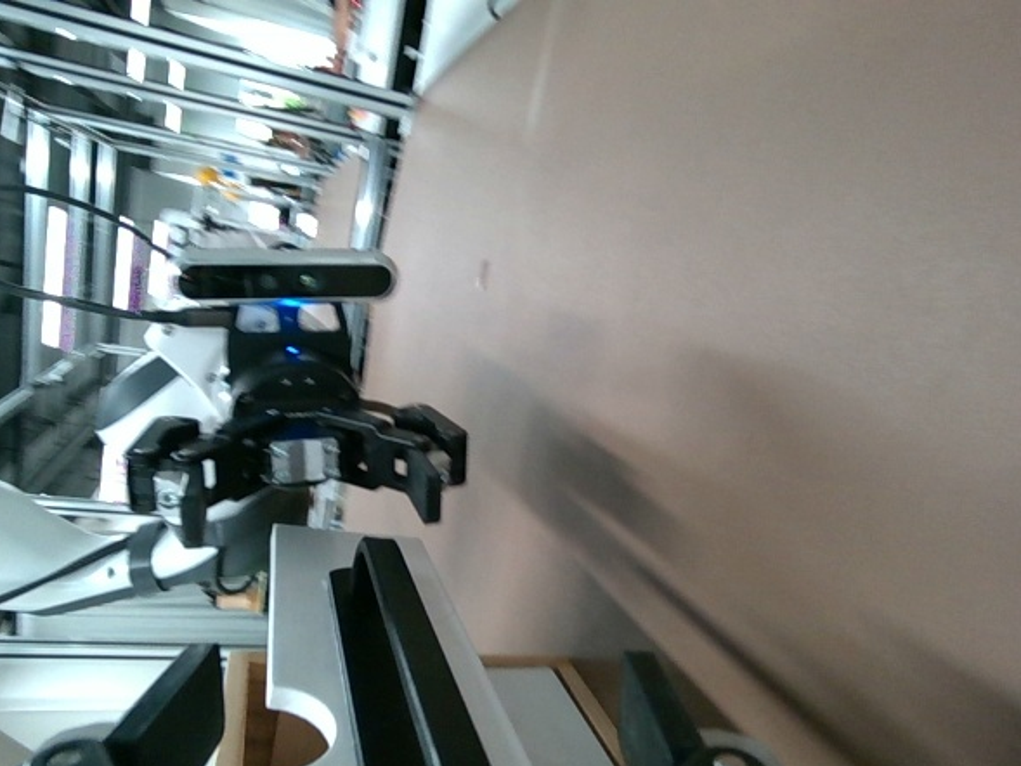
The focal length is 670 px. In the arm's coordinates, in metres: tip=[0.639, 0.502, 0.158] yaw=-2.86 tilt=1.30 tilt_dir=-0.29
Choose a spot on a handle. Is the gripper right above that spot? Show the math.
Handle: pixel (416, 694)
Where the gripper would land: (907, 666)
Error right in the image ~ -0.005 m
Error up in the image ~ -0.007 m
Image right, in the arm's axes = (cos(yaw), sin(yaw)) = (cos(-2.86), sin(-2.86)) = (-0.961, -0.278)
Image up, in the arm's axes = (-sin(yaw), cos(yaw)) = (0.278, -0.961)
Move = error right * image right + error up * image up = -0.005 * (-0.961, -0.278) + (-0.007) * (0.278, -0.961) = (0.003, 0.008) m
Target = tip + move = (0.639, 0.502) + (0.003, 0.008) = (0.642, 0.510) m
Distance to move = sqrt(0.003**2 + 0.008**2) = 0.009 m
Lined up (within 0.02 m)? 0.009 < 0.02, so yes
